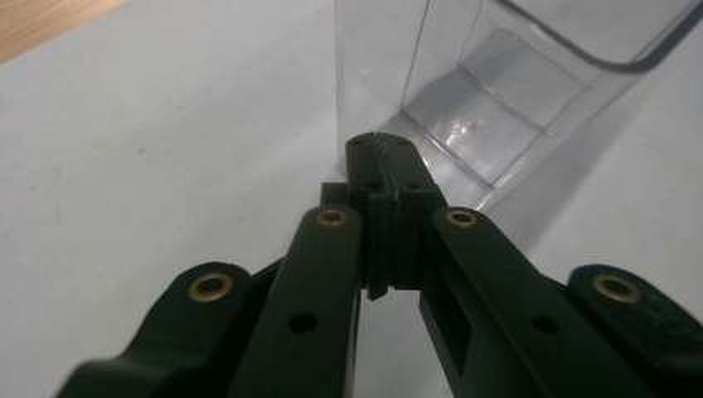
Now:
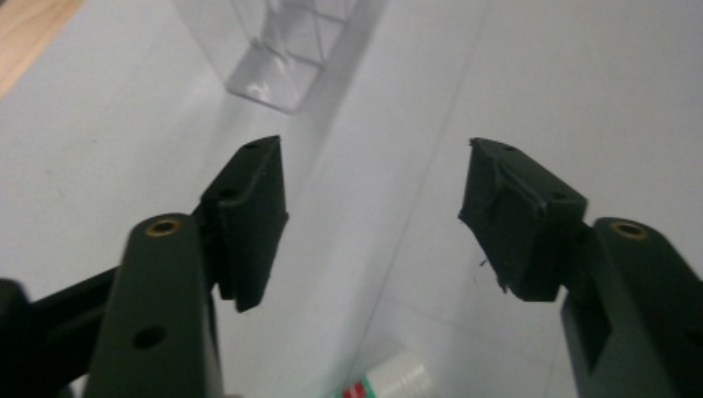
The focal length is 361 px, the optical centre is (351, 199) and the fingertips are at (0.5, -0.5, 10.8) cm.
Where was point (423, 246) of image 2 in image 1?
out of view
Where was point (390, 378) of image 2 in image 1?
out of view
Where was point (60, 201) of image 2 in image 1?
[52, 226]
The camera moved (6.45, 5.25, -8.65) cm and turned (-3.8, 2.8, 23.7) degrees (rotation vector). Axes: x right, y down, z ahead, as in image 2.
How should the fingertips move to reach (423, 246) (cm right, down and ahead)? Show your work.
Match in image 1: out of view, so can't triangulate
Depth by eye ≈ 20.2 cm
Right of the camera = (x − centre x) × depth ÷ focal length = (423 − 351) × 20.2 ÷ 361 = 4.0 cm
Down from the camera = (y − centre y) × depth ÷ focal length = (246 − 199) × 20.2 ÷ 361 = 2.6 cm
Offset = (right, down, depth) − fingertips = (4.0, 2.6, 20.2) − (0.5, -0.5, 10.8) = (3.5, 3.1, 9.4) cm
Would closing now pinch that exact spot? no
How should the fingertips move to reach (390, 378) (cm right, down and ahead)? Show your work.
Match in image 1: out of view, so can't triangulate
Depth by eye ≈ 16.3 cm
Right of the camera = (x − centre x) × depth ÷ focal length = (390 − 351) × 16.3 ÷ 361 = 1.8 cm
Down from the camera = (y − centre y) × depth ÷ focal length = (378 − 199) × 16.3 ÷ 361 = 8.1 cm
Offset = (right, down, depth) − fingertips = (1.8, 8.1, 16.3) − (0.5, -0.5, 10.8) = (1.3, 8.6, 5.5) cm
Would closing now pinch that exact spot? no
